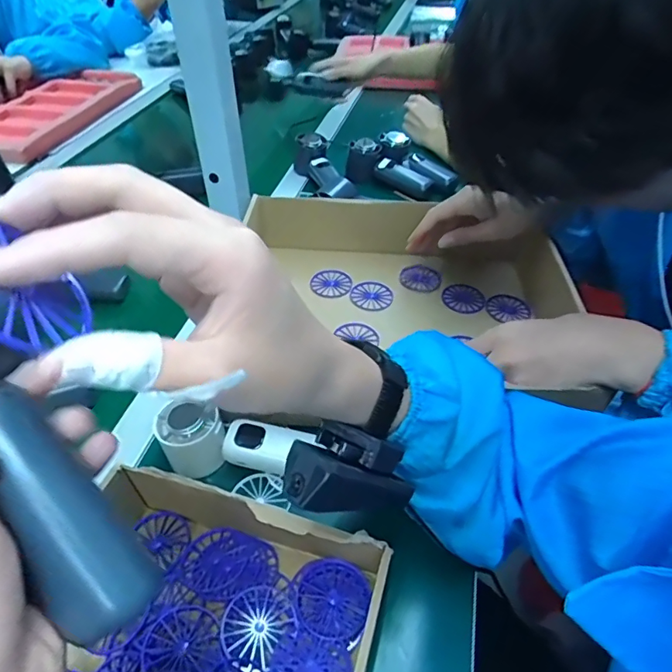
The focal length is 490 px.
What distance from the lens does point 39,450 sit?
0.574 feet

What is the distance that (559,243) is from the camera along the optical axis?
1.867 feet

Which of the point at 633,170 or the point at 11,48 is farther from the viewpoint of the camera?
the point at 11,48

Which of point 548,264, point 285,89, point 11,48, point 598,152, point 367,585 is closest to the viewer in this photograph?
point 598,152

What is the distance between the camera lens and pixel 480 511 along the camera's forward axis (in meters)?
0.323

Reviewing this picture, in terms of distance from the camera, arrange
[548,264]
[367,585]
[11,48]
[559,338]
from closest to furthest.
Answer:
[367,585], [559,338], [548,264], [11,48]

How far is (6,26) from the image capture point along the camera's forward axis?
3.621 feet

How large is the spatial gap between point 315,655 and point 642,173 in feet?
1.194

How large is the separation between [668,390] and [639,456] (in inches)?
4.07

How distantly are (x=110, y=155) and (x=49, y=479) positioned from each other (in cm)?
175.5

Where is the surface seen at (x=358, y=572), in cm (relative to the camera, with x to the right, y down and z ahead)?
(1.7, 17.2, 35.5)

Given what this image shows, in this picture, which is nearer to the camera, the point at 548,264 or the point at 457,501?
the point at 457,501

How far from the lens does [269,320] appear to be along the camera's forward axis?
18.3 cm

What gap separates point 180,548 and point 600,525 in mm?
295

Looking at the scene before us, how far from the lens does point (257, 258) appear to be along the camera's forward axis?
173 mm

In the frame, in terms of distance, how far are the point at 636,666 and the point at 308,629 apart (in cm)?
20.4

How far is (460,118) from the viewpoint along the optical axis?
30.9 centimetres

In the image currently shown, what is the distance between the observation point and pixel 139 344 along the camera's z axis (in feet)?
0.531

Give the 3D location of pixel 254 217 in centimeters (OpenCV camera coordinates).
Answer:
(-10.1, -14.6, 60.5)

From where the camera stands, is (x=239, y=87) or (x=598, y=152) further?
(x=239, y=87)

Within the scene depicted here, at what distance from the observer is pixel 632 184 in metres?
0.305

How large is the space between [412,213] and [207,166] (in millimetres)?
250

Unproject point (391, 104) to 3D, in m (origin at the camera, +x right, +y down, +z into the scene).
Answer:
(0.113, -0.472, 0.996)
